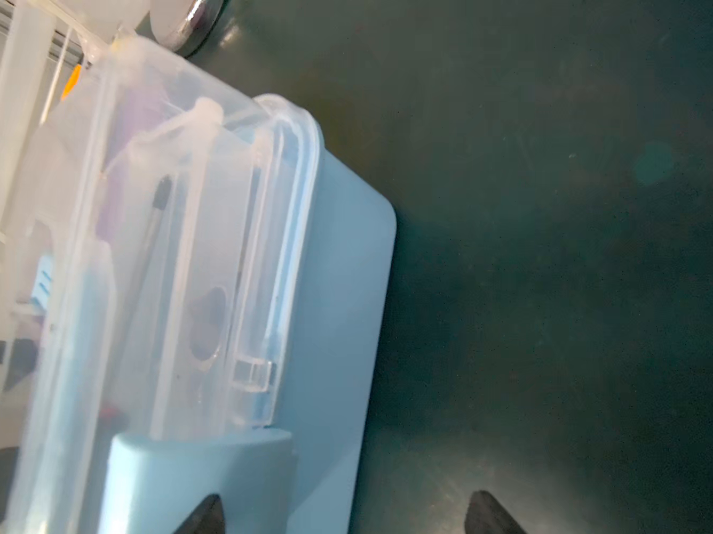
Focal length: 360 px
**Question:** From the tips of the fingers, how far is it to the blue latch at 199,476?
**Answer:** 3.8cm.

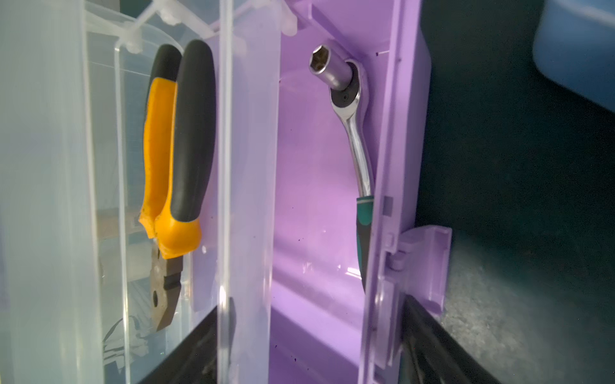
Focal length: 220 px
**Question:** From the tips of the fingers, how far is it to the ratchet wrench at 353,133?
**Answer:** 9.9cm.

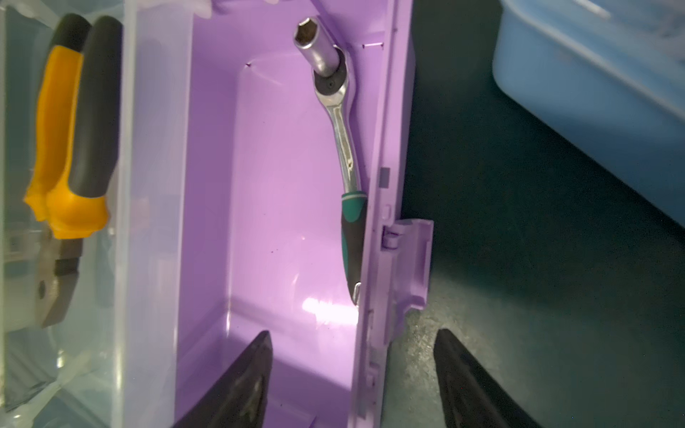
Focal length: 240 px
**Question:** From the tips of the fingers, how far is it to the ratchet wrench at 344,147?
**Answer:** 10.5cm.

